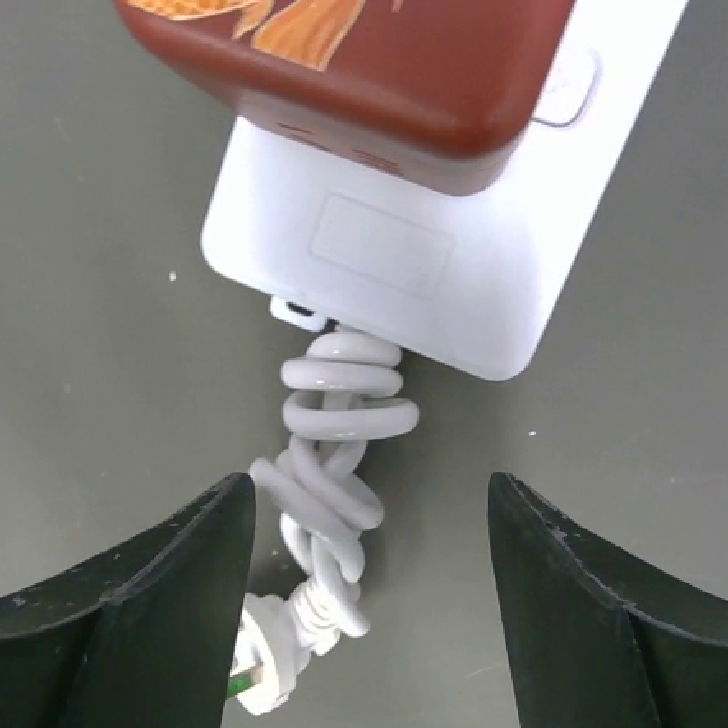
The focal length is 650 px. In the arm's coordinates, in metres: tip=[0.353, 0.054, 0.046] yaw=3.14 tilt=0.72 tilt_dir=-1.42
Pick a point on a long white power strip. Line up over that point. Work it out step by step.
Long white power strip: pixel (428, 247)
Spot straight below the gripper: (387, 453)
Gap right in the picture ~ 0.012 m
Gap up in the picture ~ 0.054 m
Picture right, in the arm's axes = (cos(yaw), sin(yaw)) = (cos(3.14), sin(3.14)) = (-1.000, 0.002)
Picture up, in the arm's axes = (-sin(yaw), cos(yaw)) = (-0.002, -1.000)
Move = gap right * picture right + gap up * picture up = 0.012 * (-1.000, 0.002) + 0.054 * (-0.002, -1.000) = (-0.012, -0.054) m
Goal = tip + move = (0.353, 0.054) + (-0.012, -0.054) = (0.341, 0.000) m
Distance to move = sqrt((-0.012)**2 + (-0.054)**2) = 0.055 m
Lined up before the move (within 0.02 m)? 0.055 >= 0.02, so no
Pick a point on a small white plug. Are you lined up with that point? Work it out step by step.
Small white plug: pixel (263, 659)
Spot straight below the gripper: (387, 453)
Gap right in the picture ~ -0.030 m
Gap up in the picture ~ -0.052 m
Picture right, in the arm's axes = (cos(yaw), sin(yaw)) = (cos(3.14), sin(3.14)) = (-1.000, 0.002)
Picture up, in the arm's axes = (-sin(yaw), cos(yaw)) = (-0.002, -1.000)
Move = gap right * picture right + gap up * picture up = -0.030 * (-1.000, 0.002) + (-0.052) * (-0.002, -1.000) = (0.030, 0.052) m
Goal = tip + move = (0.353, 0.054) + (0.030, 0.052) = (0.383, 0.106) m
Distance to move = sqrt(0.030**2 + 0.052**2) = 0.060 m
Lined up (within 0.02 m)? 0.060 >= 0.02, so no
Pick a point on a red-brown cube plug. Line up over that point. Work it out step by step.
Red-brown cube plug: pixel (355, 56)
Spot straight below the gripper: (387, 453)
Gap right in the picture ~ 0.007 m, ignoring height (the point only appears left of the landing spot because of the viewpoint)
Gap up in the picture ~ 0.072 m
Picture right, in the arm's axes = (cos(yaw), sin(yaw)) = (cos(3.14), sin(3.14)) = (-1.000, 0.002)
Picture up, in the arm's axes = (-sin(yaw), cos(yaw)) = (-0.002, -1.000)
Move = gap right * picture right + gap up * picture up = 0.007 * (-1.000, 0.002) + 0.072 * (-0.002, -1.000) = (-0.007, -0.072) m
Goal = tip + move = (0.353, 0.054) + (-0.007, -0.072) = (0.346, -0.018) m
Distance to move = sqrt((-0.007)**2 + (-0.072)**2) = 0.072 m
Lined up before the move (within 0.02 m)? 0.072 >= 0.02, so no
